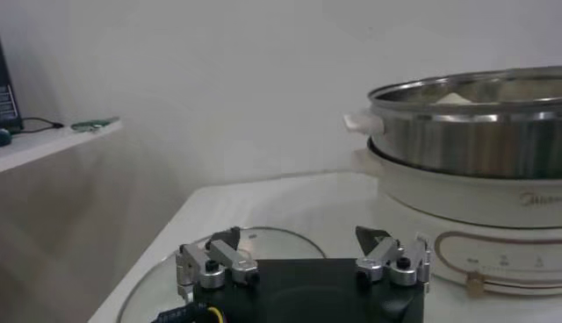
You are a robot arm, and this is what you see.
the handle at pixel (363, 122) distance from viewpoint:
37 centimeters
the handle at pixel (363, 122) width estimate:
5 centimeters
